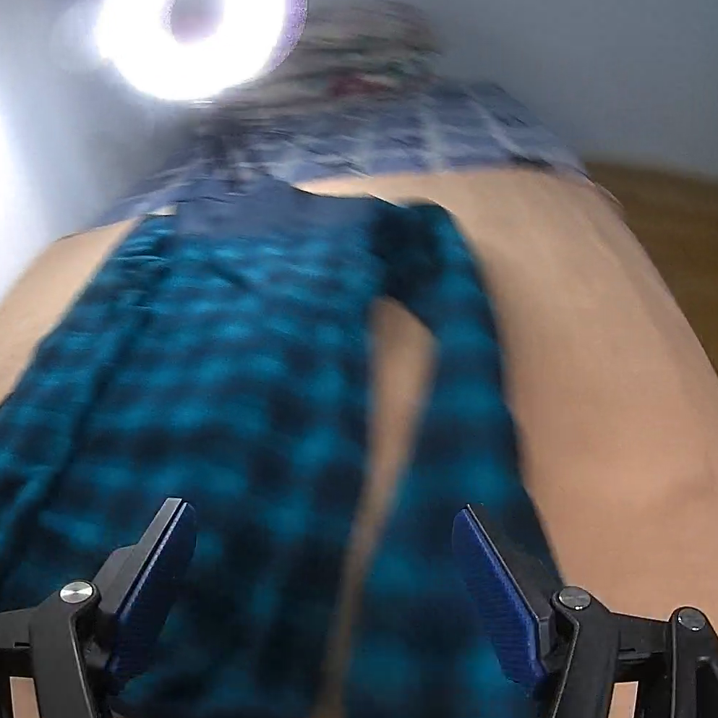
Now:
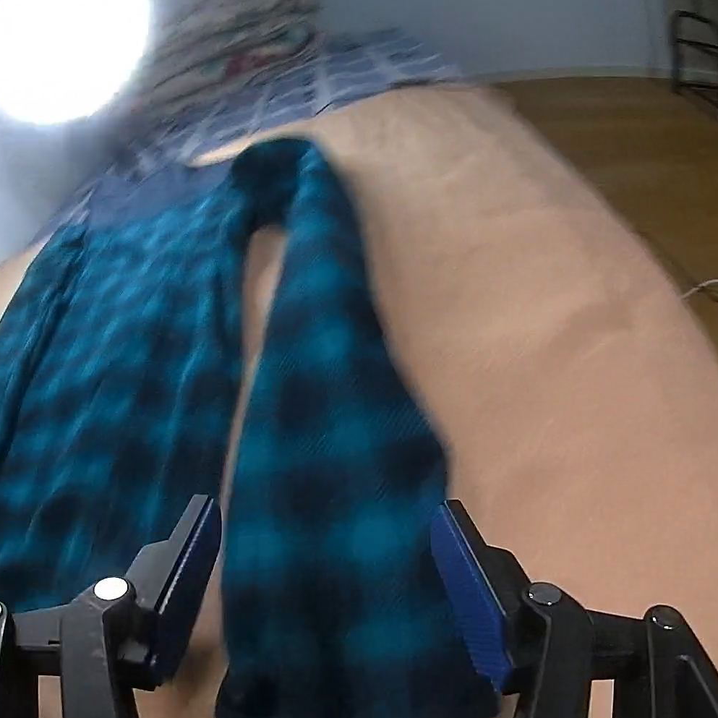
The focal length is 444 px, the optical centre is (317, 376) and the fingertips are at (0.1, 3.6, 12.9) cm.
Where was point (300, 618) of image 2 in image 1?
out of view
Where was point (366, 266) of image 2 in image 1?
[505, 386]
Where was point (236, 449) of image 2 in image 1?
[368, 565]
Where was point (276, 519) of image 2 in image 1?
[410, 649]
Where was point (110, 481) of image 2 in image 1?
[219, 560]
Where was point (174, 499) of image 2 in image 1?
[292, 596]
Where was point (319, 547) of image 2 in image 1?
[442, 673]
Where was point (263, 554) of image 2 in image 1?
[394, 678]
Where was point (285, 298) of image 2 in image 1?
[430, 405]
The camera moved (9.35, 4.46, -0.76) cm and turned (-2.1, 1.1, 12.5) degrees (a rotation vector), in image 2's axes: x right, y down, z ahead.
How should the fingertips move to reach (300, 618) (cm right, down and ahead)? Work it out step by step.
Match in image 1: out of view, so can't triangulate
Estimated depth ~ 17.7 cm
Right of the camera ~ -0.8 cm
Down from the camera ~ 10.8 cm
Offset = (right, down, depth) - fingertips = (-0.8, 10.8, 17.7) - (0.1, 3.6, 12.9) = (-0.9, 7.2, 4.8) cm
Is that point where the fingertips would close? no
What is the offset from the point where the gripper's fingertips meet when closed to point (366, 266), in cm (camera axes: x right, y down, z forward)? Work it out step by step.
Match in image 1: (505, 386)
Lens distortion: too large to triangulate
Estimated depth ~ 31.2 cm
Right of the camera ~ 3.6 cm
Down from the camera ~ -7.9 cm
Offset = (right, down, depth) - fingertips = (3.6, -7.9, 31.2) - (0.1, 3.6, 12.9) = (3.5, -11.5, 18.3) cm
Is that point where the fingertips would close? no
